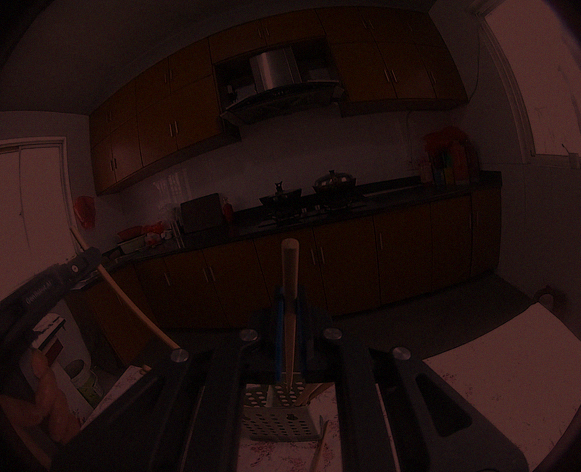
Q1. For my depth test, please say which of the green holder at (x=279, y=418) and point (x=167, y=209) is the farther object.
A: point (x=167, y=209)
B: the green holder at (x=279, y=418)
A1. A

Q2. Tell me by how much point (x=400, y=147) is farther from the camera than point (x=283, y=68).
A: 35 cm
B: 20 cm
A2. A

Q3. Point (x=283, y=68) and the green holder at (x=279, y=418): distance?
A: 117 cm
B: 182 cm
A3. B

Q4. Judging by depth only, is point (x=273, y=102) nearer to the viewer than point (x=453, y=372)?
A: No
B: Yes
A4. A

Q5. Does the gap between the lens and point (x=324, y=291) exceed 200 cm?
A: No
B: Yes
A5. A

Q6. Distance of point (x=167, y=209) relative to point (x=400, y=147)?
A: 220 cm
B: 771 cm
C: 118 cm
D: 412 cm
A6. A

